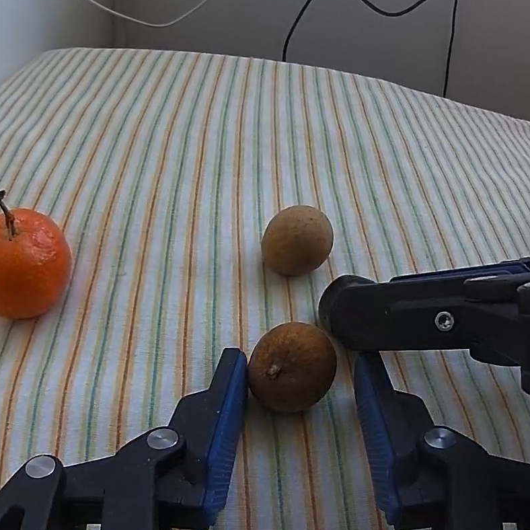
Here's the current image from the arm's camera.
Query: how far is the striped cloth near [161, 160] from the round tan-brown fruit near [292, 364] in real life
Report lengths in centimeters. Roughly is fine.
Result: About 12 cm.
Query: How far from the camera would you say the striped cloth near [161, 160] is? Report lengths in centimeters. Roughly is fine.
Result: Its depth is about 18 cm.
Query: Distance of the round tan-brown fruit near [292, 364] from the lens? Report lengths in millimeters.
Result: 111 mm or so.
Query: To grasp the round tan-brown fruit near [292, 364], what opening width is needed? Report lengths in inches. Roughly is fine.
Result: Approximately 1 in.
